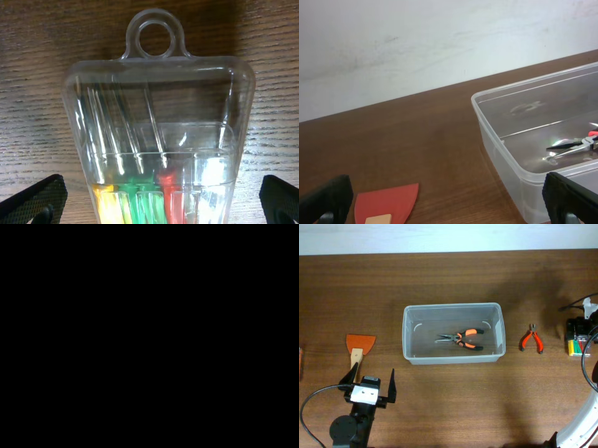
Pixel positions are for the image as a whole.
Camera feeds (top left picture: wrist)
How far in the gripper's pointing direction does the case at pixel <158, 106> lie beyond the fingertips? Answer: approximately 1.5 cm
